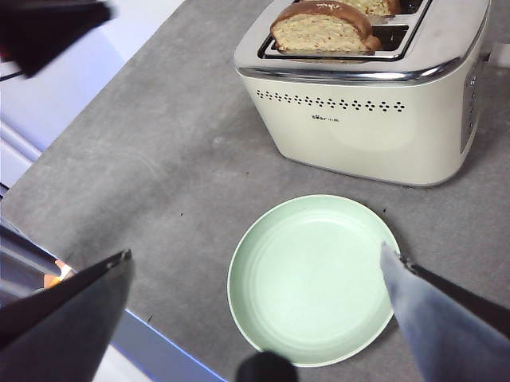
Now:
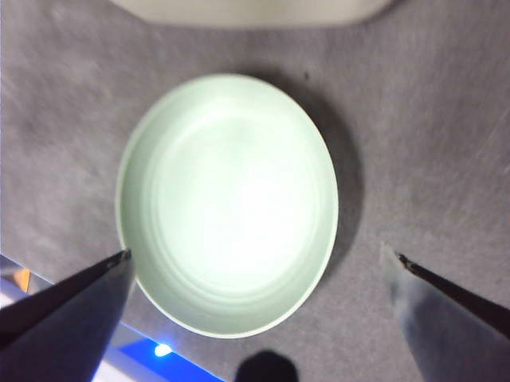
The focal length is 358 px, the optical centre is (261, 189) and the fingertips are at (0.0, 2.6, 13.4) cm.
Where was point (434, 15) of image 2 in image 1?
[468, 194]
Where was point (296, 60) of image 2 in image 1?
[378, 200]
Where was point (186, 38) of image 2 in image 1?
[306, 173]
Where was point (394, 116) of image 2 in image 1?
[440, 244]
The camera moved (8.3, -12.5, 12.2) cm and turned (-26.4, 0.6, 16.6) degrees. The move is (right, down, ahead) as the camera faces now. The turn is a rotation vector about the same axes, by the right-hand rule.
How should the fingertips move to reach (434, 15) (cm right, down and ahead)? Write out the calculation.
In image 1: (468, 194)
Lens distortion: small
With the camera's turn undone = (468, 194) rotated by (26.4, -0.6, -16.6) degrees = (460, -52)
Disparity in y = -52 - 15 = -67 px
Pixels from centre = -52 - 189 = -241 px
Depth = (focal length * move down - pixels from centre * move ahead) / disparity = (358 * (-12.5) - (-241) * 12.2) / (-67) = (-4475 - (-2940.2)) / (-67) = -1534.8 / (-67) = 22.9 cm
Right of the camera = (x - centre x) * depth / focal length = (434 - 261) * 22.9 / 358 = 11.1 cm
Down from the camera = (y - centre y) * depth / focal length = (15 - 189) * 22.9 / 358 = -11.1 cm
Offset = (right, down, depth) - fingertips = (11.1, -11.1, 22.9) - (0.0, 2.6, 13.4) = (11.1, -13.7, 9.5) cm
Between the fingers? no
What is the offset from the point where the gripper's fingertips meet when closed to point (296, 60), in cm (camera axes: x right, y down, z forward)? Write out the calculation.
In image 1: (378, 200)
Lens distortion: small
With the camera's turn undone = (378, 200) rotated by (26.4, -0.6, -16.6) degrees = (360, -12)
Disparity in y = -12 - 60 = -72 px
Pixels from centre = -12 - 189 = -201 px
Depth = (focal length * move down - pixels from centre * move ahead) / disparity = (358 * (-12.5) - (-201) * 12.2) / (-72) = (-4475 - (-2452.2)) / (-72) = -2022.8 / (-72) = 28.1 cm
Right of the camera = (x - centre x) * depth / focal length = (296 - 261) * 28.1 / 358 = 2.7 cm
Down from the camera = (y - centre y) * depth / focal length = (60 - 189) * 28.1 / 358 = -10.1 cm
Offset = (right, down, depth) - fingertips = (2.7, -10.1, 28.1) - (0.0, 2.6, 13.4) = (2.7, -12.7, 14.7) cm
Between the fingers? no
